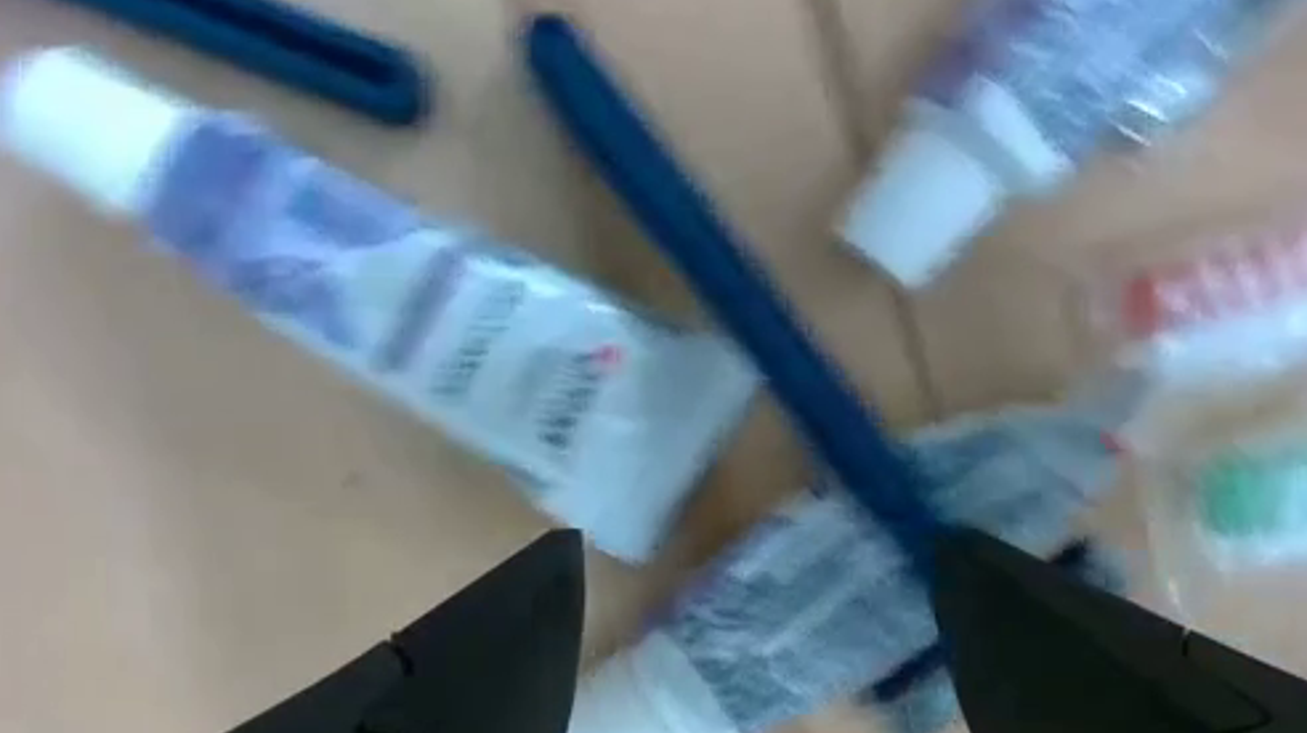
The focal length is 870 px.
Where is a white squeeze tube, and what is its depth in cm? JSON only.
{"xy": [591, 397], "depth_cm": 12.5}
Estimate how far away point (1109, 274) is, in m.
0.137
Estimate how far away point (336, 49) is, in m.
0.118
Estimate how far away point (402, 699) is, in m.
0.064
